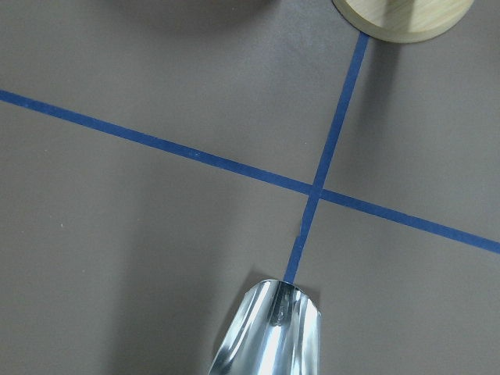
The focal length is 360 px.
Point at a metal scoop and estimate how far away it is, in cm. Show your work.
Location: (271, 339)
Opposite edges: (230, 327), (319, 327)
Span in the image = 319 − 230 = 89 px
Real span ≈ 8.0 cm
Distance = focal length × real span / span in the image = 360 × 8.0 / 89 = 32.4 cm
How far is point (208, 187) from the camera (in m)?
0.341
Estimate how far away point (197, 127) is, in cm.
34.2
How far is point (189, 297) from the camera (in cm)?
33.9
